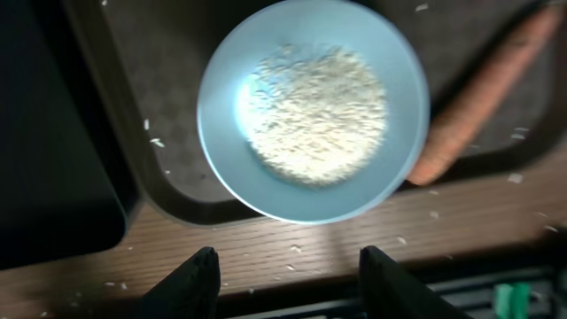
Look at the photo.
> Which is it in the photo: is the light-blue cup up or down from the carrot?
up
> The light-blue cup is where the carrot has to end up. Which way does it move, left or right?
left
